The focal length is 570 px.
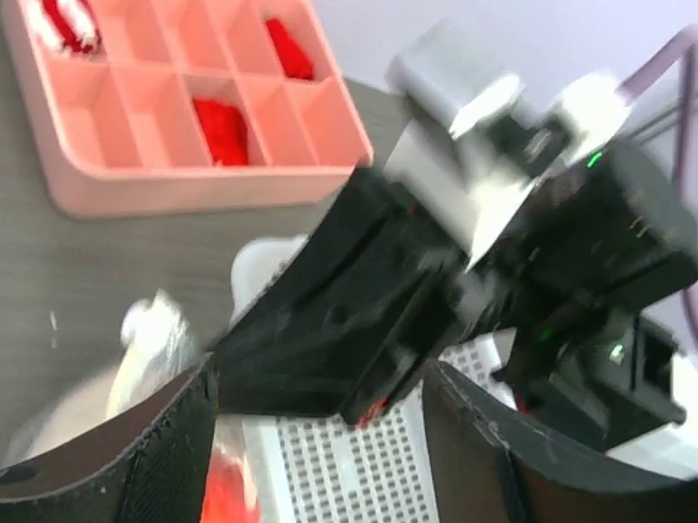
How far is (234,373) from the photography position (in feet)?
0.705

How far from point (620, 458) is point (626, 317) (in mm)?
85

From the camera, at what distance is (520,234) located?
0.268 metres

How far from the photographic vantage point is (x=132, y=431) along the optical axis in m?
0.091

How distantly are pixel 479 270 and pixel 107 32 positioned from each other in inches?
18.23

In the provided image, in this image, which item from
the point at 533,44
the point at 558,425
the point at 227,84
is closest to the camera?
the point at 558,425

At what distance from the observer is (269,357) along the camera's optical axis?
0.215 metres

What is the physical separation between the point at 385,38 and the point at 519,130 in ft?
1.958

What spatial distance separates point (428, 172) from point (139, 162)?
303 mm

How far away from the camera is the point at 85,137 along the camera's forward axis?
0.493m

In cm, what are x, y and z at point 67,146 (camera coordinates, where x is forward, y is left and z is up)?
(39.2, 19.5, 7.9)

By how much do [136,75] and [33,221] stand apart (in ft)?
0.496

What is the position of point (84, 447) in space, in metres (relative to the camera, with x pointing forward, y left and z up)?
(0.084, 0.041, -0.029)

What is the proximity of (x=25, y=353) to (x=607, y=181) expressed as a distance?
388 mm

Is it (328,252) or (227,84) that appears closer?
(328,252)

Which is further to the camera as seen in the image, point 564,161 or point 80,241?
point 80,241

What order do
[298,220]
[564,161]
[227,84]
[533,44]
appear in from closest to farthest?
[564,161] < [227,84] < [298,220] < [533,44]

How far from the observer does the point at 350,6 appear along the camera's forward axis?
67.9 cm

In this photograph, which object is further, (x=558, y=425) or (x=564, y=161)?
(x=558, y=425)

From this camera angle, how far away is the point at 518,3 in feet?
2.358

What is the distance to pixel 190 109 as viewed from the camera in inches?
19.38

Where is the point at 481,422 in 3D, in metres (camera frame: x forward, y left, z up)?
(0.096, -0.023, -0.028)

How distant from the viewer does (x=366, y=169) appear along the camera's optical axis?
23.3 centimetres
